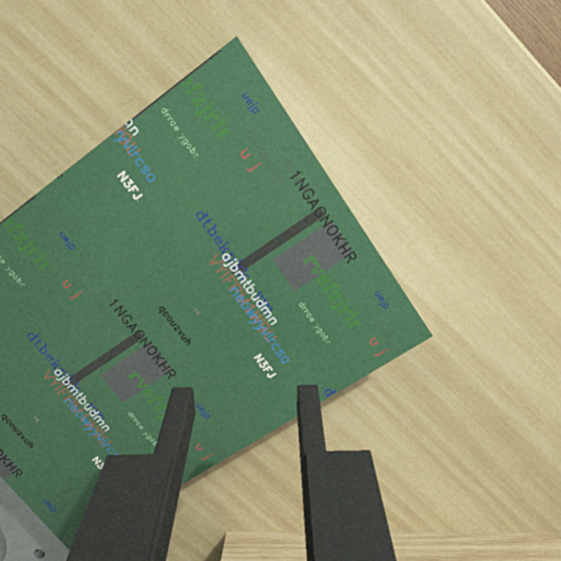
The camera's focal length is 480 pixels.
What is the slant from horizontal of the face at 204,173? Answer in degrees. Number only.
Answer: 0
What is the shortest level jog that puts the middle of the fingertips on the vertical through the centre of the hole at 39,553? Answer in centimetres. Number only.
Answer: 16.4
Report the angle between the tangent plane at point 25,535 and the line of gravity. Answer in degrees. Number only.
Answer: 90
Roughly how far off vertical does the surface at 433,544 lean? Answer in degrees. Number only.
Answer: 0
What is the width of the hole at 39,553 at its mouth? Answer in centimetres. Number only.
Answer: 0.6
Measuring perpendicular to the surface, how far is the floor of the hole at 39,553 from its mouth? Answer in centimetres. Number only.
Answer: 0.3
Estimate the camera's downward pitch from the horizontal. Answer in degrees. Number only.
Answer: 75
